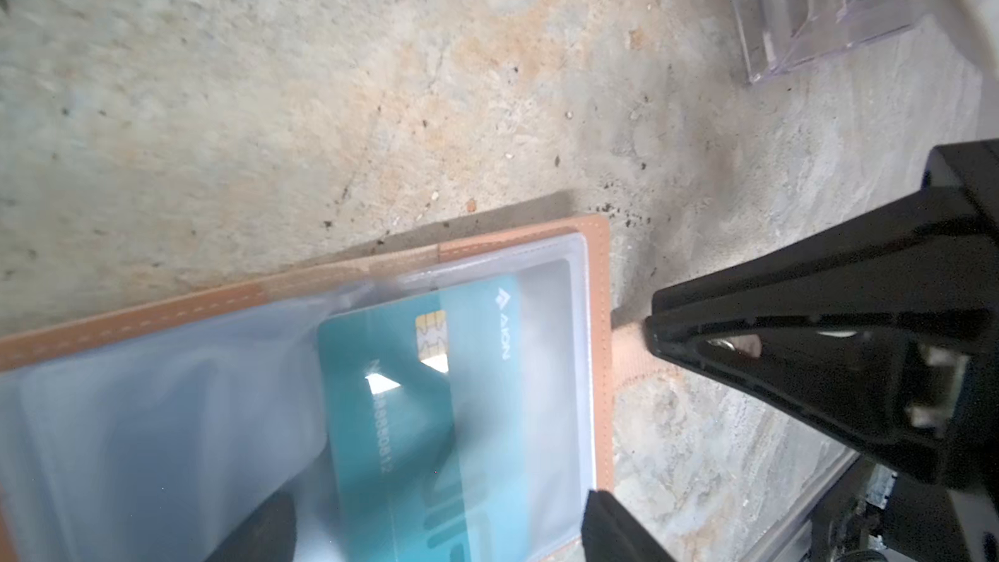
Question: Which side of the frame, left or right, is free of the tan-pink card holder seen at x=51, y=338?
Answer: Right

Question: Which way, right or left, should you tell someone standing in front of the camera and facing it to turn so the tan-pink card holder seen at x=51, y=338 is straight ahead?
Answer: Right

